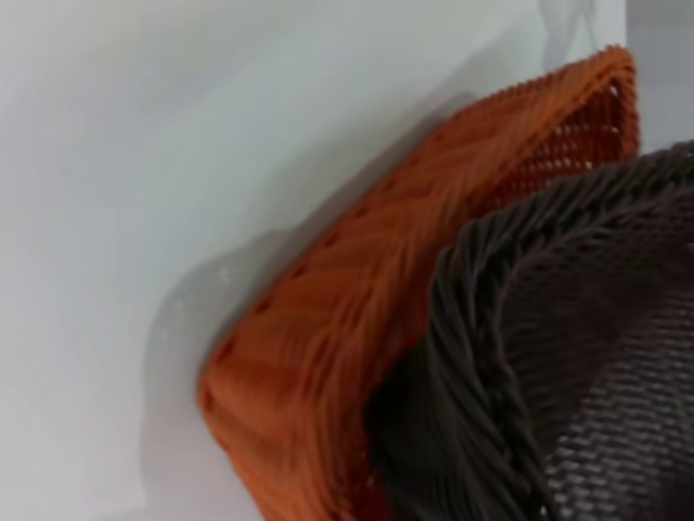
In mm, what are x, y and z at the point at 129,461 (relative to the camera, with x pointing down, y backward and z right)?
(73, -242, -82)

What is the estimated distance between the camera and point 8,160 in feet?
0.60

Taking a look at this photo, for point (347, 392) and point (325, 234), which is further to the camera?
point (325, 234)

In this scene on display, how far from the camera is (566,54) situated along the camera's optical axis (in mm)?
484

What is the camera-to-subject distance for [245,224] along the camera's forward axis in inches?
10.29

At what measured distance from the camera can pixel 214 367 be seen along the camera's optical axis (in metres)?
0.25

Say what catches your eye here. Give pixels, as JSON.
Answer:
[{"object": "orange basket", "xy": [347, 315]}]

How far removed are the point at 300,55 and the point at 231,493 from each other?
18.9 cm

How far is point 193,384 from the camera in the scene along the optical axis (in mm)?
259

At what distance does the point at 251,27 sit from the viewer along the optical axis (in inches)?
9.51

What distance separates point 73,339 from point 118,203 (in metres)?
0.05

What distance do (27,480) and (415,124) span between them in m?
0.24

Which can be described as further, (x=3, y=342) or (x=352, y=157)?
(x=352, y=157)

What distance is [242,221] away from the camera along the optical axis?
0.853 ft

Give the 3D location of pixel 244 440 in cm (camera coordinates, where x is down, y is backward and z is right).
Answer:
(6.2, -23.0, -3.8)

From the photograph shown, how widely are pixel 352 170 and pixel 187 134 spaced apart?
0.323 ft

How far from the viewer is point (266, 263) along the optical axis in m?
0.28
